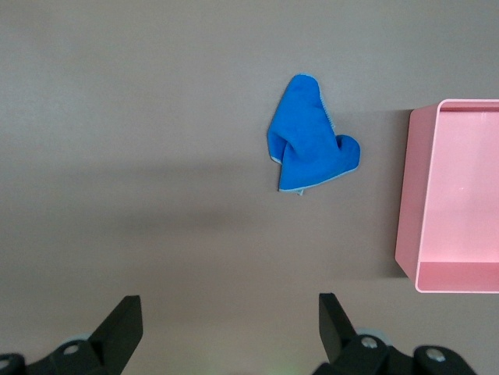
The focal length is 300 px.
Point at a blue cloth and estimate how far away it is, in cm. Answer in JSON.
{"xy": [314, 156], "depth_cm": 53.6}
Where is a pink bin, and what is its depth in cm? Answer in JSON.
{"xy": [447, 238], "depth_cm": 60.1}
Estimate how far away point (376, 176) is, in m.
0.58
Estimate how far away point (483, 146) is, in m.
0.56
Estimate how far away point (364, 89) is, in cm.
54.7
